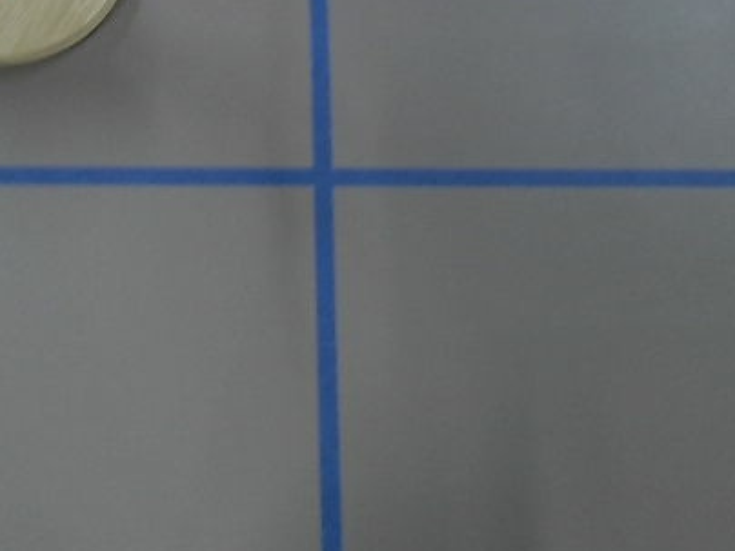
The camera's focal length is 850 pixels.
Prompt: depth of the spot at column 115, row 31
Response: Roughly 447 millimeters.

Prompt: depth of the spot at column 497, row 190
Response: Roughly 444 millimeters.

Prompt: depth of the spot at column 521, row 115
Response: Roughly 454 millimeters.

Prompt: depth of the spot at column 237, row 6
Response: Roughly 456 millimeters.

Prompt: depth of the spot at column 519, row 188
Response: Roughly 445 millimeters.

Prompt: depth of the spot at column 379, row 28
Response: Roughly 459 millimeters.

